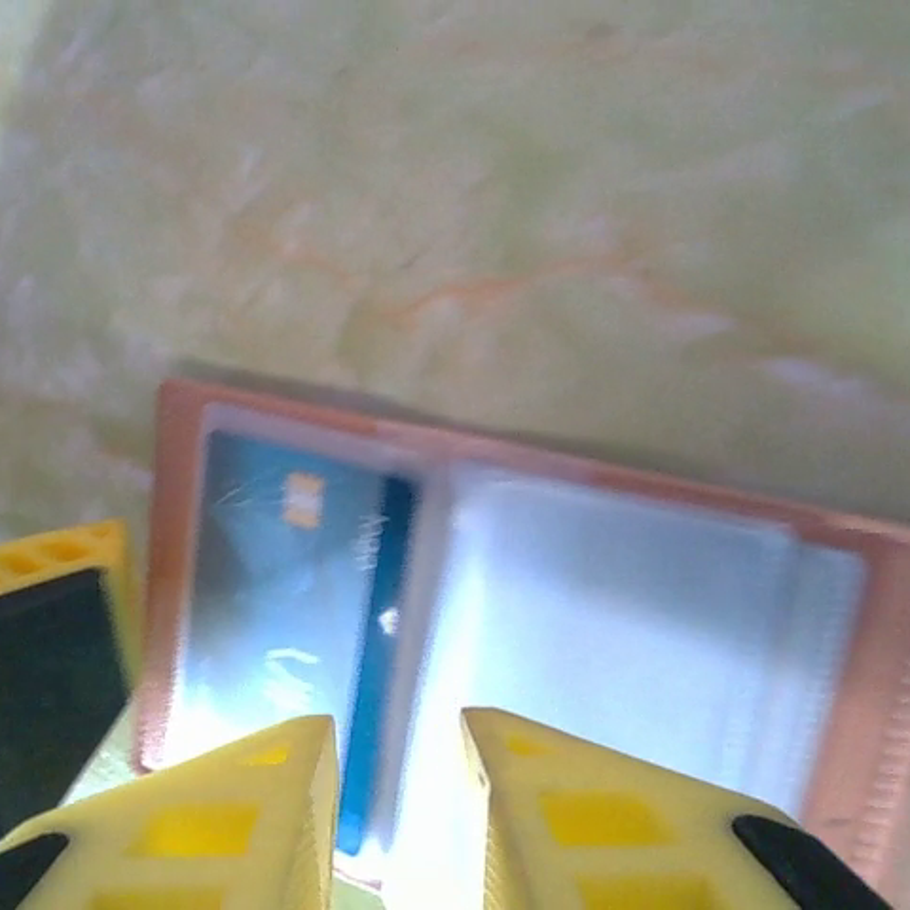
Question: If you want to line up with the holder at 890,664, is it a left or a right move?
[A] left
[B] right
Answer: [B] right

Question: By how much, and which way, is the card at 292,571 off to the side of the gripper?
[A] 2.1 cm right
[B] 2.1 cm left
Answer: [B] 2.1 cm left

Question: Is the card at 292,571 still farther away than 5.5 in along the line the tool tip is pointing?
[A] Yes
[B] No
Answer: [B] No

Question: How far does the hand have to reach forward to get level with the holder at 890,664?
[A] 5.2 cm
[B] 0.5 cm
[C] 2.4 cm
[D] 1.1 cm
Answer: [C] 2.4 cm

